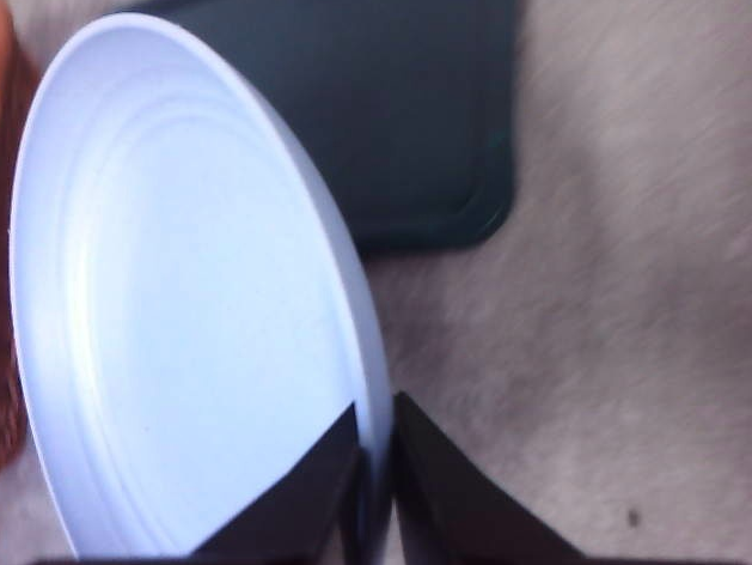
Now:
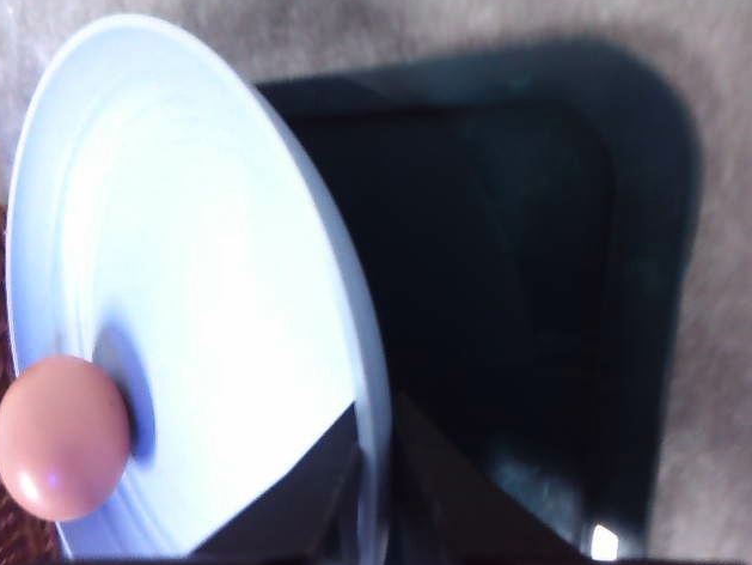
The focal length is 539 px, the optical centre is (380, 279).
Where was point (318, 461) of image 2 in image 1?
on the gripper
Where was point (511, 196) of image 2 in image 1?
out of view
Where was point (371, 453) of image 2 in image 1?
moved
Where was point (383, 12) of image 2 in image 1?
out of view
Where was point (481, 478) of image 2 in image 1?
on the gripper
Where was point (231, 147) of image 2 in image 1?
out of view
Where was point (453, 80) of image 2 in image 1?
out of view
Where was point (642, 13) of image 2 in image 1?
out of view
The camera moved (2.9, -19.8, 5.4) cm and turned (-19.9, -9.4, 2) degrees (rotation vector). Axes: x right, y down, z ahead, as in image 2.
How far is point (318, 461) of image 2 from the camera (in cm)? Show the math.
Same point in image 1: it moves with the camera, so can't triangulate
Depth ≈ 9.0 cm
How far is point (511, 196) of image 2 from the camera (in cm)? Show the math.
Same point in image 1: out of view, so can't triangulate
Depth ≈ 11.3 cm
